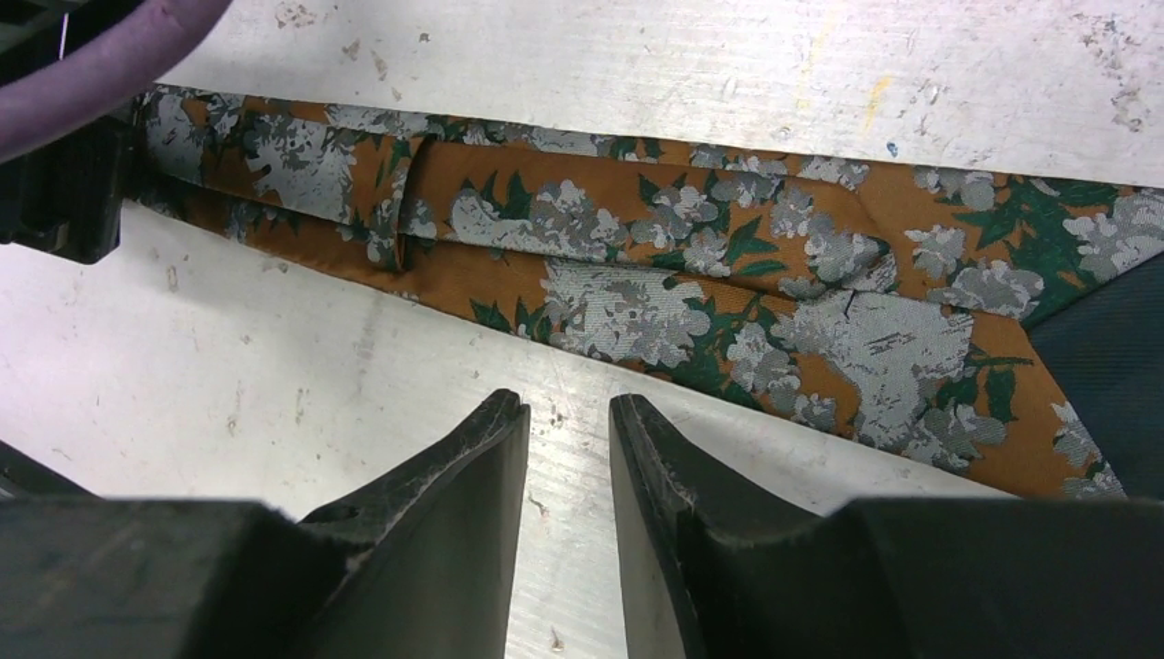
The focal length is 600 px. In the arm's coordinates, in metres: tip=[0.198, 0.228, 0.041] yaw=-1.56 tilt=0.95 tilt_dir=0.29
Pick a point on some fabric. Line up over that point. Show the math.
Fabric: at (822, 287)
Going straight down, the gripper lands at: (613, 390)
Gap right in the image ≈ 0.060 m
Gap up in the image ≈ 0.029 m
Image right, in the arm's axes = (cos(yaw), sin(yaw)) = (cos(-1.56), sin(-1.56)) = (0.011, -1.000)
Image up, in the arm's axes = (-sin(yaw), cos(yaw)) = (1.000, 0.011)
Move = gap right × image right + gap up × image up = 0.060 × (0.011, -1.000) + 0.029 × (1.000, 0.011) = (0.030, -0.060) m
Goal = tip + move = (0.198, 0.228) + (0.030, -0.060) = (0.228, 0.168) m
Distance to move = √(0.030² + (-0.060)²) = 0.067 m
Already lined up (within 0.02 m)? 0.067 ≥ 0.02, so no
